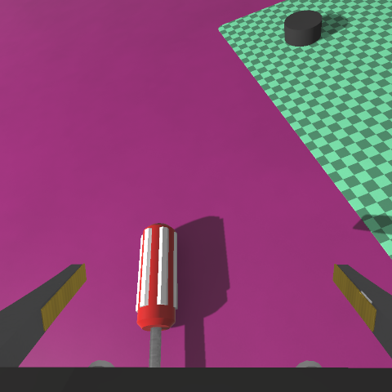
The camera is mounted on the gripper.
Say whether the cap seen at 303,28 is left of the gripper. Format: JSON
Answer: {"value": false}
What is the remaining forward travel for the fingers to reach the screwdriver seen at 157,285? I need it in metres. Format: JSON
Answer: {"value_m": 0.046}
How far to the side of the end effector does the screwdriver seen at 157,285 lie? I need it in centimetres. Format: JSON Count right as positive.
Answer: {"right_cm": -3.1}
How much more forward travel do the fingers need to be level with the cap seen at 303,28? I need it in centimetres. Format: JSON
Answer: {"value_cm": 21.4}
